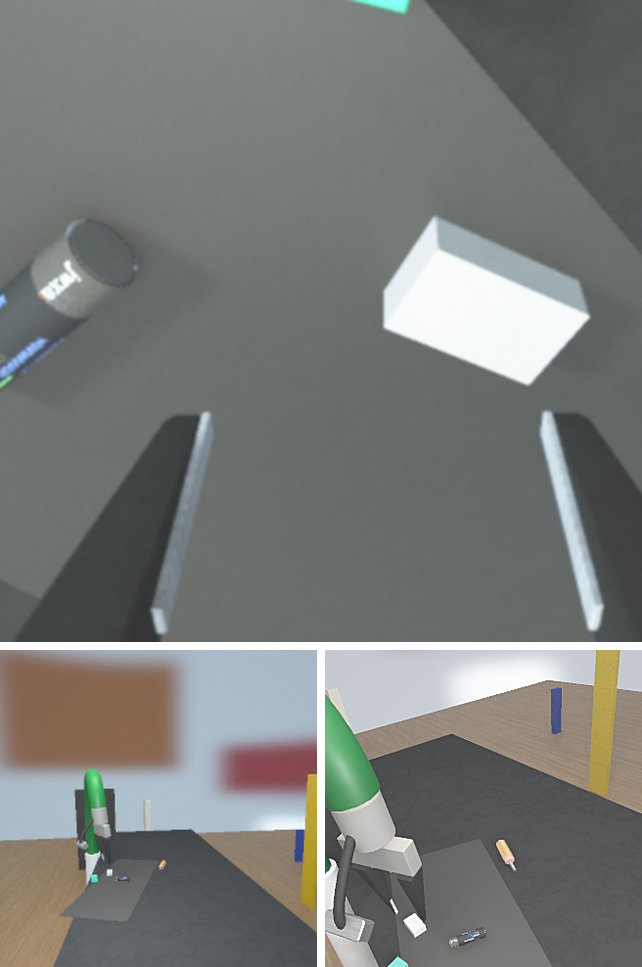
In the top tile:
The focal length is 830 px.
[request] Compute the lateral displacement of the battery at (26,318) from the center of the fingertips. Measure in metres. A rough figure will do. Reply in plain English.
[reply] I need to move sideways to line up with the battery at (26,318), and the move is 0.08 metres left.
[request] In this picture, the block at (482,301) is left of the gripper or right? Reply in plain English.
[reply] To reach the block at (482,301), the hand has to go right.
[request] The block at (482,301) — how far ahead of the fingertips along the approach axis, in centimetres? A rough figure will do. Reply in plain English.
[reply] The axial distance from the jaws to the block at (482,301) is 6 centimetres.
